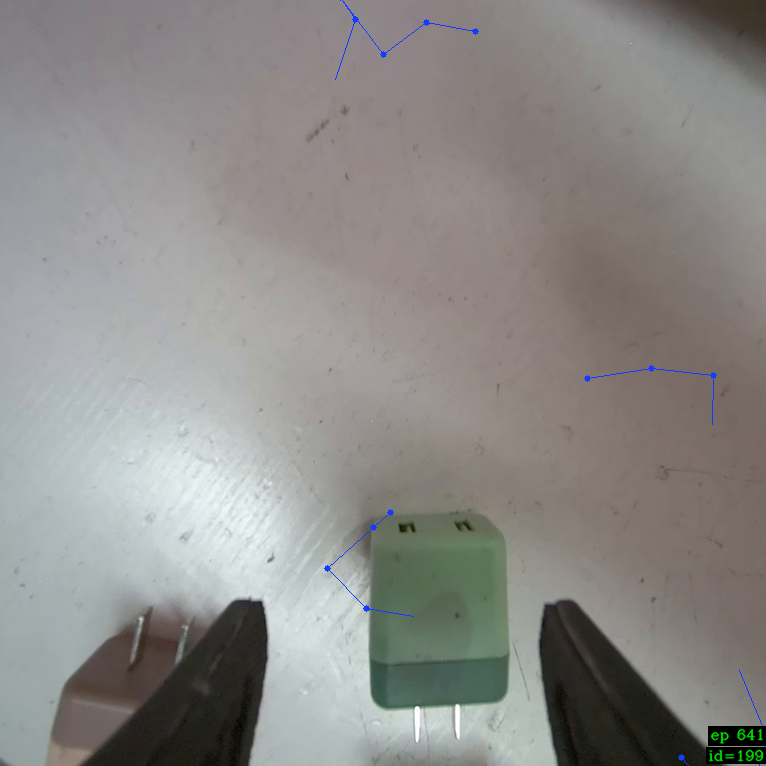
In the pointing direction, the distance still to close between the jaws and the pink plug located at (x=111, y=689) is 0.008 metres.
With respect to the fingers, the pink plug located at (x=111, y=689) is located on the left.
